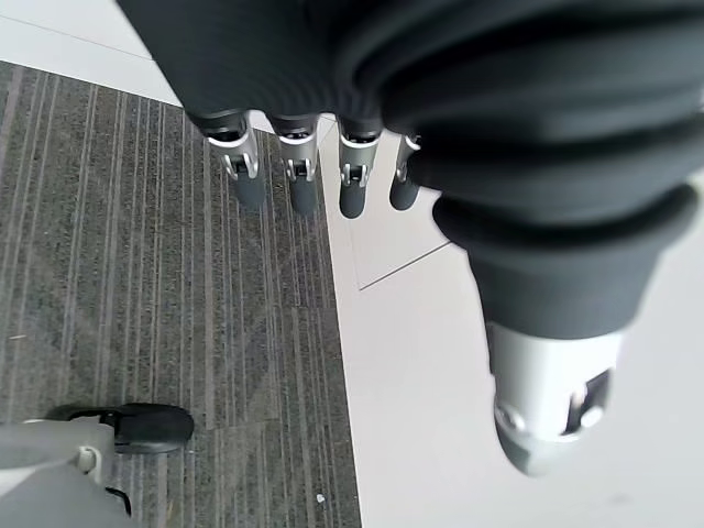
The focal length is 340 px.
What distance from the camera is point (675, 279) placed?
0.271 m

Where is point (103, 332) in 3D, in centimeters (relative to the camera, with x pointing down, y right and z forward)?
(7.6, -39.1, 52.9)

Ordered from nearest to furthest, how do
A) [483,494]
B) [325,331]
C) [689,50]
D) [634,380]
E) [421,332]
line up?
[689,50], [634,380], [483,494], [421,332], [325,331]

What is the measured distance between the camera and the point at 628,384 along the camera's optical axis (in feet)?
0.969

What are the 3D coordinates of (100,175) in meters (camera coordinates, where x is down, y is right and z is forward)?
(-0.188, -0.447, 0.597)

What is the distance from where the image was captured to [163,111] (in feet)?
2.281

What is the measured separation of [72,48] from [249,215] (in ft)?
1.327

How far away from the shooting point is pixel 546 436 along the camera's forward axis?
0.237 ft

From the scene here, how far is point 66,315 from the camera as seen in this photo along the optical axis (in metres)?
0.513

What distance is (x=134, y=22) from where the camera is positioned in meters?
0.061

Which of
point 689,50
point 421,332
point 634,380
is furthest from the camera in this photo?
point 421,332

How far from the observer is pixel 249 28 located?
6.1 centimetres

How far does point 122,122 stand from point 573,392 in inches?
32.33

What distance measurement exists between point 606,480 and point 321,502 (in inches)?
18.92

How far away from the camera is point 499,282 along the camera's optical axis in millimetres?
61

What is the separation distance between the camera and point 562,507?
1.099 ft

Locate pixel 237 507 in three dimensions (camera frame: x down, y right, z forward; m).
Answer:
(0.362, -0.195, 0.553)

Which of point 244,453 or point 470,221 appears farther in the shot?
point 244,453

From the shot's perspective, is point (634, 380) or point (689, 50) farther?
point (634, 380)

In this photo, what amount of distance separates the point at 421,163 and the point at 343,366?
2.271 feet

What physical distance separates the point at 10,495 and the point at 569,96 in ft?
1.053

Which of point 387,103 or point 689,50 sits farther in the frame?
point 387,103

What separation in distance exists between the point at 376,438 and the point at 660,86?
2.165 ft
